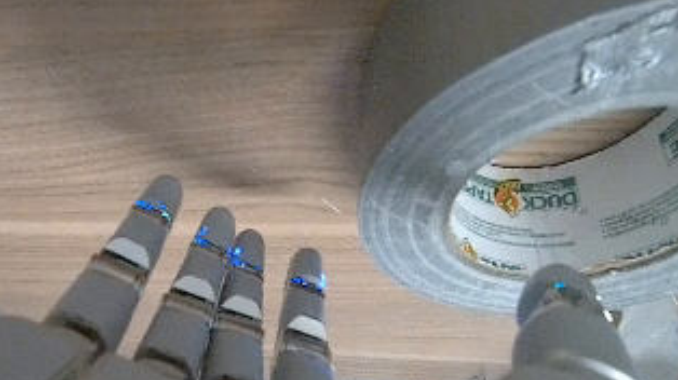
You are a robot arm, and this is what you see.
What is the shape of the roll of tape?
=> A ring with a hollow centre
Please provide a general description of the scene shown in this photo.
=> A grey robotic hand with several jointed fingers reaches over a surface with a wood-grain pattern. A large roll of grey tape with a printed white inner core is at the right, next to the thumb. Small blue lights or reflections are visible near the fingertips.
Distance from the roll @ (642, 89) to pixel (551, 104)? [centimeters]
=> It's about 1.6 cm.
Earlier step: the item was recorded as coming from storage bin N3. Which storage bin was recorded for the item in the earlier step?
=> The recorded storage bin was N3.
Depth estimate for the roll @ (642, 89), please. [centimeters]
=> Somewhere near 11.9 cm.
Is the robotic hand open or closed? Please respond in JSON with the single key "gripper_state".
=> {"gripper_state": "open"}
